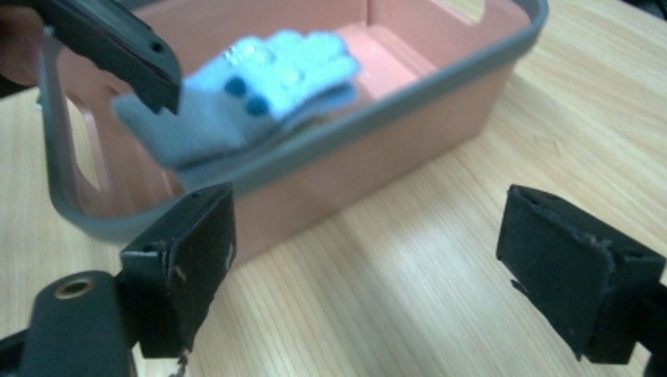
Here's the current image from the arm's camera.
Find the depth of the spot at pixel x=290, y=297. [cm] around 20 centimeters
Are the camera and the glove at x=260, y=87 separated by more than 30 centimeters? no
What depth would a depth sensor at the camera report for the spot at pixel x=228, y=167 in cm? around 18 centimeters
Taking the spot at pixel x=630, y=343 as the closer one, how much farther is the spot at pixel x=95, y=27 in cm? around 3 centimeters
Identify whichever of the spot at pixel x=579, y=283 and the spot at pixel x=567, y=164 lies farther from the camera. the spot at pixel x=567, y=164
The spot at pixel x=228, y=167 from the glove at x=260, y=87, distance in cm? around 5 centimeters
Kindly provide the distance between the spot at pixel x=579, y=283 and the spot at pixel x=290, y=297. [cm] around 16 centimeters
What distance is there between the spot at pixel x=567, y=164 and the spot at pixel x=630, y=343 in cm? around 20 centimeters
